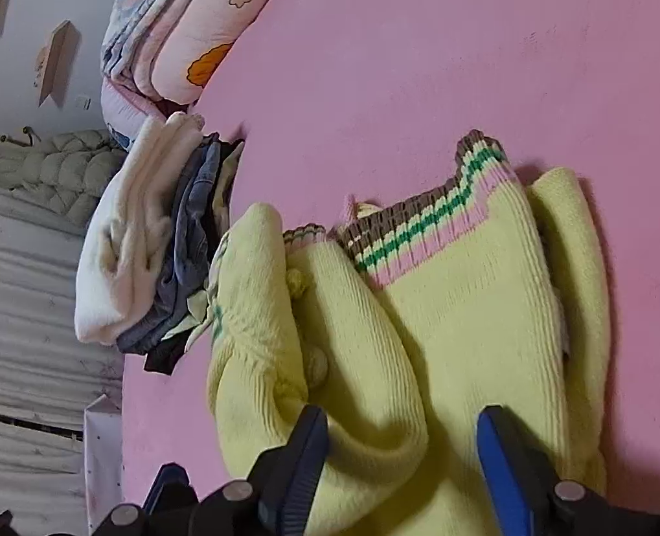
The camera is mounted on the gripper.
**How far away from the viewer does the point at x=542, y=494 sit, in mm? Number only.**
63

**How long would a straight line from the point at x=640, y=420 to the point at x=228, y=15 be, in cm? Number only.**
121.5

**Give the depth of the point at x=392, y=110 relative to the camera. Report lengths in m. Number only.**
0.254

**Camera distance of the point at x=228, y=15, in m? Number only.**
0.938

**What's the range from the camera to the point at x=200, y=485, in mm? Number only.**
377

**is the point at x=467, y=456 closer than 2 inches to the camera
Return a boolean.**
False

